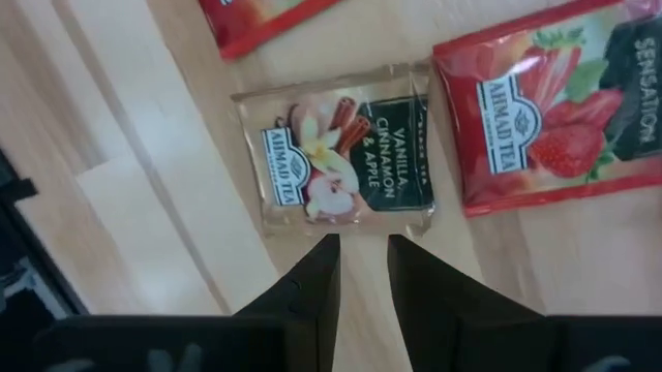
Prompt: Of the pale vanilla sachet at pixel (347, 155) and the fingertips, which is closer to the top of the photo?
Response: The pale vanilla sachet at pixel (347, 155)

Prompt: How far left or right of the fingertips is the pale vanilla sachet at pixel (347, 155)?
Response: Left 0.5 centimeters

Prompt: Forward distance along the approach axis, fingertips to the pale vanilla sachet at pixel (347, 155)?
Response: 3.1 centimeters

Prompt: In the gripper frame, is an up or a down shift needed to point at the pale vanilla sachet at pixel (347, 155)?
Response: Up

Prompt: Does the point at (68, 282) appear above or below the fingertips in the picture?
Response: Below

